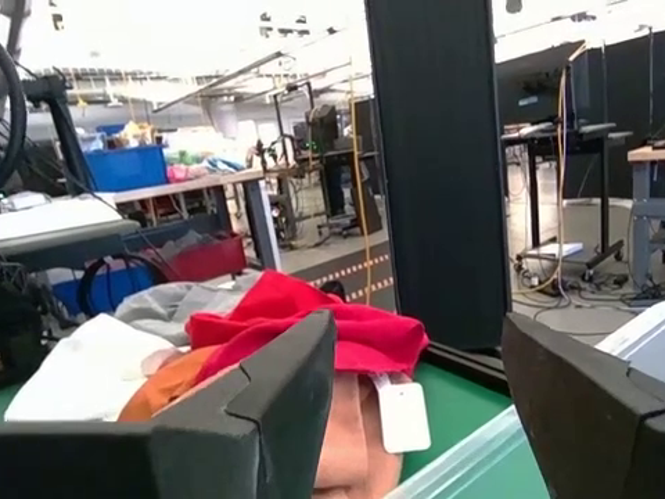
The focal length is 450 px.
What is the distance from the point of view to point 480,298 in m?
2.10

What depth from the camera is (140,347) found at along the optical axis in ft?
1.77

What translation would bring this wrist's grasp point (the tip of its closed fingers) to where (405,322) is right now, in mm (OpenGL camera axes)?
(50, -52, -328)

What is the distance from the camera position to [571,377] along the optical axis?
0.07m

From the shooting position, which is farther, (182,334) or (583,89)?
(583,89)

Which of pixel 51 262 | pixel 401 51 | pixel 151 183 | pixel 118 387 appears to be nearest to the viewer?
pixel 118 387

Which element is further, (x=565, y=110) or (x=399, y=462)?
(x=565, y=110)

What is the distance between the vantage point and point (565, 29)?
4487 mm

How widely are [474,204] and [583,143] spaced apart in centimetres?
185.9

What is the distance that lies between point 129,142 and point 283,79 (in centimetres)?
316.3

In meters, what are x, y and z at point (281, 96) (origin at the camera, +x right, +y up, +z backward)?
(-0.601, 1.875, -5.568)

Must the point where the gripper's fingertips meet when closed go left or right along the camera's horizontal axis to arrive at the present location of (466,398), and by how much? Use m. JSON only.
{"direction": "right", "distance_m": 0.101}

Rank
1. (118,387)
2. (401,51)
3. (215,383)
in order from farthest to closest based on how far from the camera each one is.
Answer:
(401,51), (118,387), (215,383)

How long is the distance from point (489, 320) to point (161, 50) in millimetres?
4897

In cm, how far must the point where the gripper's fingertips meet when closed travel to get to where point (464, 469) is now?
7.1

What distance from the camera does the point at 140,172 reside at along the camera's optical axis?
2.75 metres

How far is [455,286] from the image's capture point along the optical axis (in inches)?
84.05

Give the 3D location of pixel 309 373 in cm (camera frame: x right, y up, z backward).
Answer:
(-0.4, -2.3, -8.5)

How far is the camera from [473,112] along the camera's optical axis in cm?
187.1

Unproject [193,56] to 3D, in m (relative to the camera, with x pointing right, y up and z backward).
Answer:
(-1.600, 2.249, -5.379)

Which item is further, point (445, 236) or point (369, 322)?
point (445, 236)

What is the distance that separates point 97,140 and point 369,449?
2.96 metres

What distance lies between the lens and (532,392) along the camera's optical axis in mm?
87

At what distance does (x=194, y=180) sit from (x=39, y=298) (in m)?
2.23

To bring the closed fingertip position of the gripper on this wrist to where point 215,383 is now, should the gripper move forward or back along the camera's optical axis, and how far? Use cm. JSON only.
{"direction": "back", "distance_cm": 3.7}

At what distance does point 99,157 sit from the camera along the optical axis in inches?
103.41

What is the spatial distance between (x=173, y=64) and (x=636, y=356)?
5906mm
